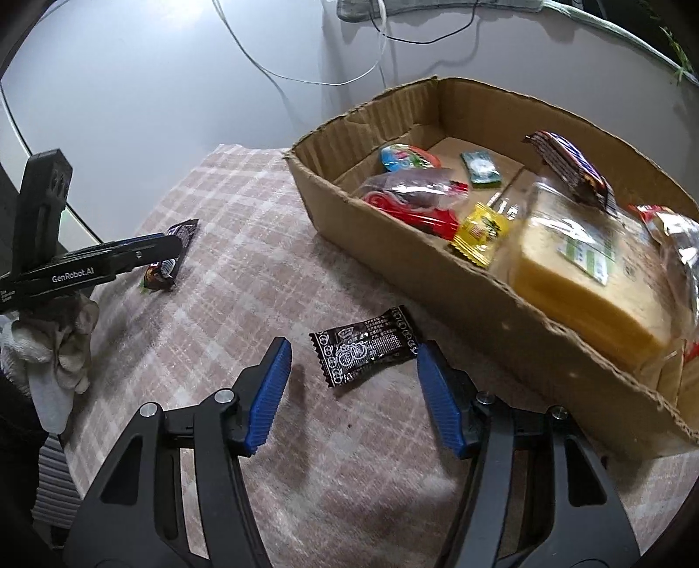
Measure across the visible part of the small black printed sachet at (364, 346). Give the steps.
True span ≈ 5.0 cm
Edge pixels: (319, 361), (417, 329)
Apparent span = sqrt((417 - 319)^2 + (361 - 329)^2) = 103 px
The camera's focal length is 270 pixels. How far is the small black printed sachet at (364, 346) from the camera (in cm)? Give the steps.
Distance = focal length * true span / apparent span = 270 * 5.0 / 103 = 13.1 cm
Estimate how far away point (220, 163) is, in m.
0.30
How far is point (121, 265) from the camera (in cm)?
13.1
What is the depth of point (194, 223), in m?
0.23
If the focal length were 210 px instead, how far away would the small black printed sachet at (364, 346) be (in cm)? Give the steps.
Distance = focal length * true span / apparent span = 210 * 5.0 / 103 = 10.2 cm
